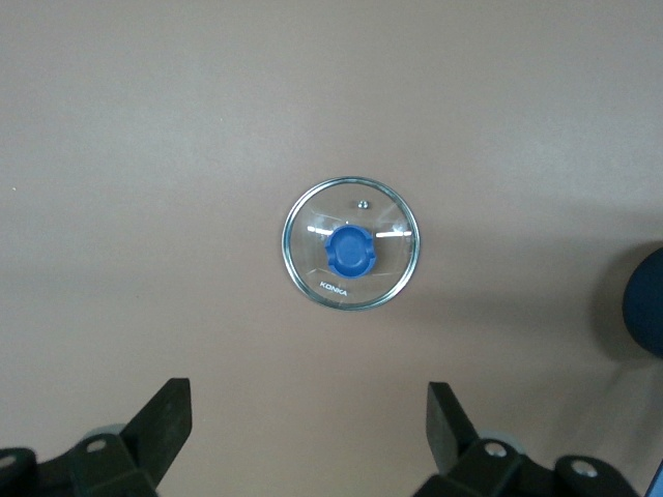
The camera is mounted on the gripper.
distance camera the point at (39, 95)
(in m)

0.498

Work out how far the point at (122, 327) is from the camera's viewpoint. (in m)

0.543

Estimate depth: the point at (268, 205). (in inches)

20.2

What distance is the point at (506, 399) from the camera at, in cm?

54.5

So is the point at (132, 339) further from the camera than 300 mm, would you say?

Yes.

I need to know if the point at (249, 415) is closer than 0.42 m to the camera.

No.

